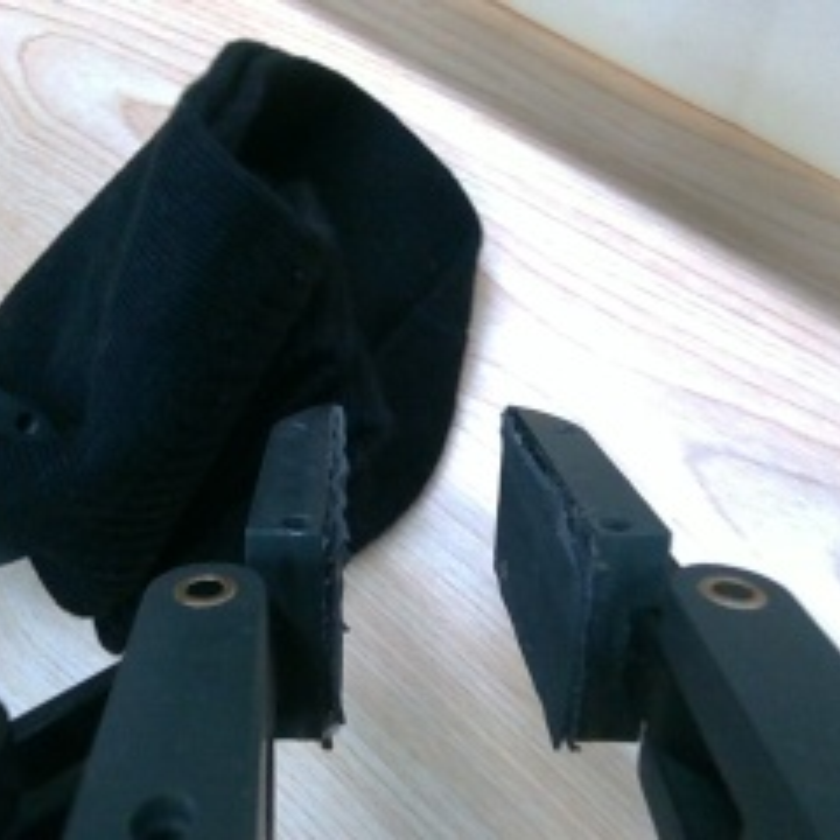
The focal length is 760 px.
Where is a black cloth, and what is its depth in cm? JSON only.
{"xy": [246, 292], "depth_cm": 9.7}
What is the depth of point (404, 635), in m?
0.136
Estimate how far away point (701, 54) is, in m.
0.137
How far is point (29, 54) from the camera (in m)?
0.203
